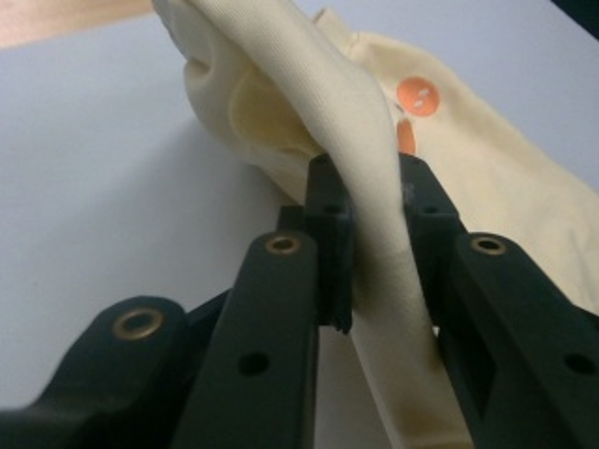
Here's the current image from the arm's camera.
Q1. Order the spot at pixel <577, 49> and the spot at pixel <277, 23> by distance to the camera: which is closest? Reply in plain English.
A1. Comparing the spot at pixel <577, 49> with the spot at pixel <277, 23>, the nearer to the camera is the spot at pixel <277, 23>.

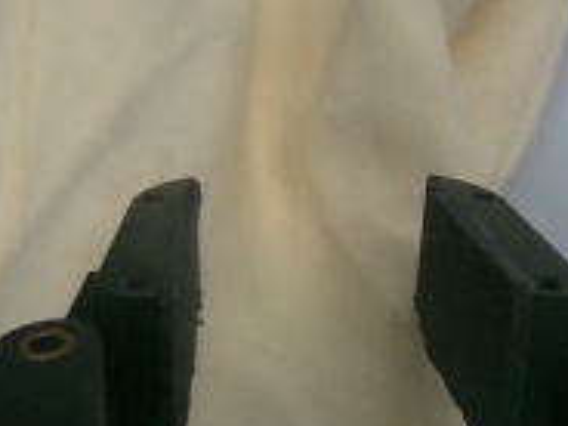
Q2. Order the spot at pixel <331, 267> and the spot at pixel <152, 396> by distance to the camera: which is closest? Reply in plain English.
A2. Comparing the spot at pixel <331, 267> with the spot at pixel <152, 396>, the nearer to the camera is the spot at pixel <152, 396>.

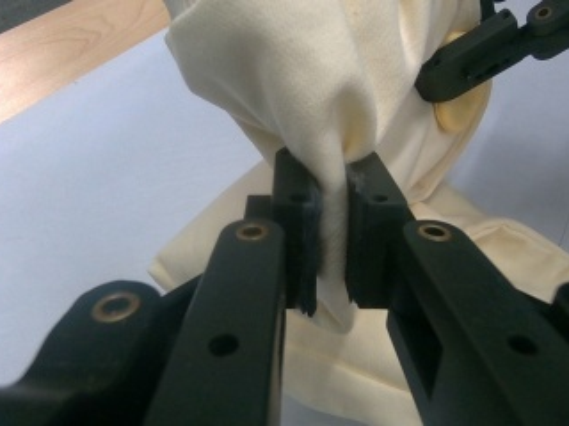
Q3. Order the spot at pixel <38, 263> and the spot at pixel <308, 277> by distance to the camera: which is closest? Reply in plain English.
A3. Comparing the spot at pixel <38, 263> with the spot at pixel <308, 277>, the nearer to the camera is the spot at pixel <308, 277>.

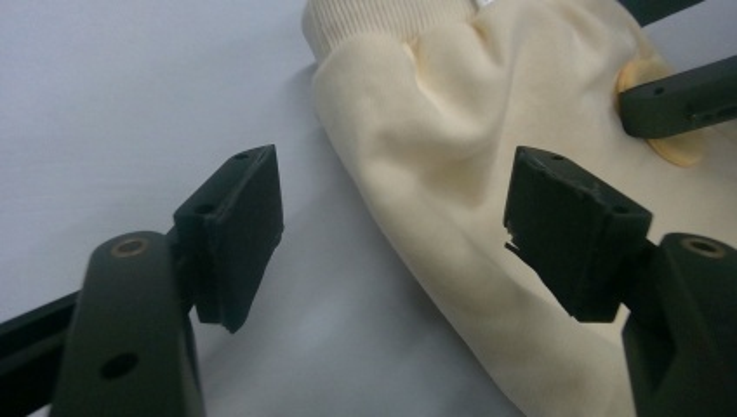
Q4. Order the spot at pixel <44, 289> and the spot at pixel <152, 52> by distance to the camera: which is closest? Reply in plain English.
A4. Comparing the spot at pixel <44, 289> with the spot at pixel <152, 52>, the nearer to the camera is the spot at pixel <44, 289>.

